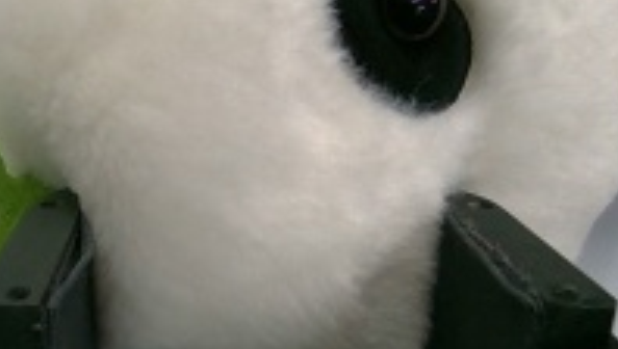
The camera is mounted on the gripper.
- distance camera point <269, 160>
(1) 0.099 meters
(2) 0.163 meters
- (1) 0.099 meters
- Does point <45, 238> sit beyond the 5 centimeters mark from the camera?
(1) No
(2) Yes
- (2) Yes
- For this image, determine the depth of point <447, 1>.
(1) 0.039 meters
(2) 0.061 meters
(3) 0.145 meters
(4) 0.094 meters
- (4) 0.094 meters
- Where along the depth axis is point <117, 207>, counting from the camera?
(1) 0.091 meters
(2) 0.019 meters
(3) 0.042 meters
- (1) 0.091 meters
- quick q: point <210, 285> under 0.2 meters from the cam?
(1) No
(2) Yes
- (2) Yes
